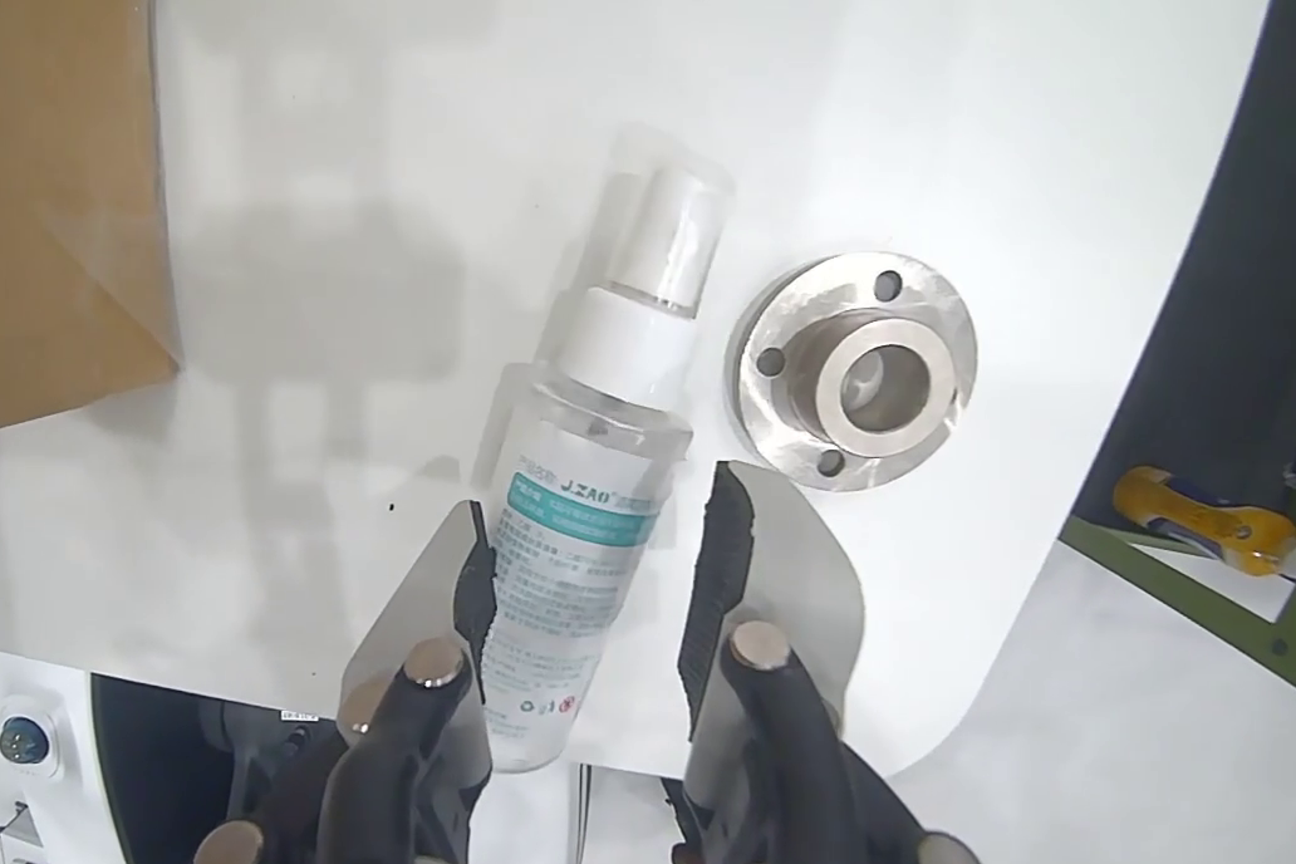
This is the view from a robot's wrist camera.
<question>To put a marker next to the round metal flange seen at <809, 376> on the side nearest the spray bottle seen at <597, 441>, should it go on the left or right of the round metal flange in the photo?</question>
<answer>Left.</answer>
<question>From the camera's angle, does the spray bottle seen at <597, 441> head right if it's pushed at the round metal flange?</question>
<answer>Yes.</answer>
